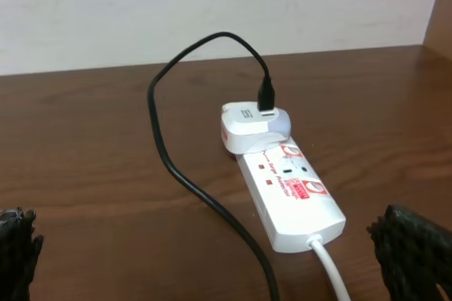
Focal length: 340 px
Question: Relative to the gripper, how far over to the left or right is the white plug at x=255, y=129 (cm)?
Answer: Best guess: 5.4 cm right.

Question: What's the remaining forward stroke to the white plug at x=255, y=129 (cm)?
Answer: Roughly 23.3 cm ahead of the tips.

